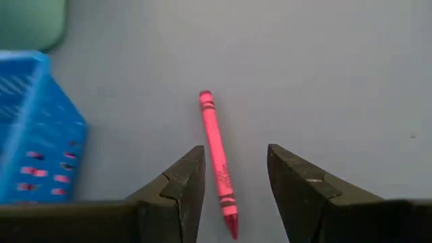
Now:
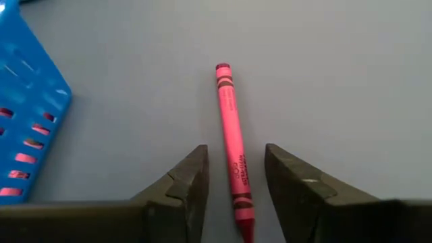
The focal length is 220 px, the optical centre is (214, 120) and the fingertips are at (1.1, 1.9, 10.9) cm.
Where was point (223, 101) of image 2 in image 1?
[207, 121]
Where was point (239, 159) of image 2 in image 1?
[222, 168]
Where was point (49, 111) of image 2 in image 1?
[74, 140]
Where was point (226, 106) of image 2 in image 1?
[210, 126]
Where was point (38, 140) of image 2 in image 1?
[70, 167]
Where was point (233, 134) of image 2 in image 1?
[216, 147]
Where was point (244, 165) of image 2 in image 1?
[226, 172]
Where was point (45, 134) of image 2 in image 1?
[73, 159]
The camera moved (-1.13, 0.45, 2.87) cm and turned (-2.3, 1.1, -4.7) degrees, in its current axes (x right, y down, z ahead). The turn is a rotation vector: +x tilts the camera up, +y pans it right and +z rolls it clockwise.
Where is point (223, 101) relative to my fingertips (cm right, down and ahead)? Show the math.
Same point in image 1: (207, 121)
Lens distortion: small
With the camera's turn undone = (207, 121) rotated by (2.3, -1.1, 4.7) degrees = (203, 111)
Shift in x = 203 - 223 = -20 px
Pixels from centre = 203 - 214 = -11 px
Depth = (focal length * move right - pixels from centre * move ahead) / shift = (220 * (-1.13) - (-11) * 2.87) / (-20) = (-248.6 - (-31.57)) / (-20) = -217.03 / (-20) = 10.9 cm
Right of the camera = (x - centre x) * depth / focal length = (223 - 214) * 10.9 / 220 = 0.4 cm
Down from the camera = (y - centre y) * depth / focal length = (101 - 120) * 10.9 / 220 = -0.9 cm
Offset = (right, down, depth) - fingertips = (0.4, -0.9, 10.9) - (1.1, 1.9, 10.9) = (-0.7, -2.8, 0.0) cm
Is that point where the fingertips would close? no
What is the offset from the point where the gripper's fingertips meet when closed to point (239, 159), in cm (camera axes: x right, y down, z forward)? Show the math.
Same point in image 1: (222, 168)
Lens distortion: small
With the camera's turn undone = (222, 168) rotated by (2.3, -1.1, 4.7) degrees = (214, 159)
Shift in x = 214 - 239 = -25 px
Pixels from centre = 214 - 214 = 0 px
Depth = (focal length * move right - pixels from centre * move ahead) / shift = (220 * (-1.13) - 0 * 2.87) / (-25) = (-248.6 - 0) / (-25) = -248.6 / (-25) = 9.9 cm
Right of the camera = (x - centre x) * depth / focal length = (239 - 214) * 9.9 / 220 = 1.1 cm
Down from the camera = (y - centre y) * depth / focal length = (159 - 120) * 9.9 / 220 = 1.8 cm
Offset = (right, down, depth) - fingertips = (1.1, 1.8, 9.9) - (1.1, 1.9, 10.9) = (0.0, -0.1, -1.0) cm
Is that point where the fingertips would close? yes
